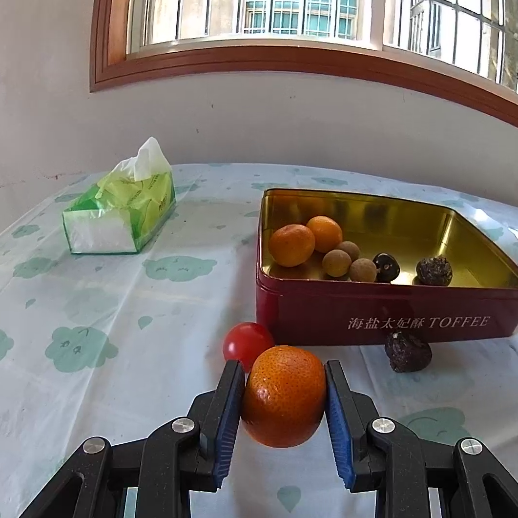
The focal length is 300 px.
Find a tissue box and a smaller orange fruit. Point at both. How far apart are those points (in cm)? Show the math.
Tissue box: at (118, 214), depth ~ 25.9 cm
Smaller orange fruit: at (292, 244), depth ~ 25.8 cm
Gap across the image ~ 17.4 cm
Depth gap = 25.9 - 25.8 = 0.1 cm
Straight-line distance = sqrt(gap across the image**2 + depth gap**2) = sqrt(17.4**2 + 0.1**2) = 17.4 cm
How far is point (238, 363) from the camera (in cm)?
11.2
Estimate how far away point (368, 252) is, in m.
0.310
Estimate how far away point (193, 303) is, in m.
0.228
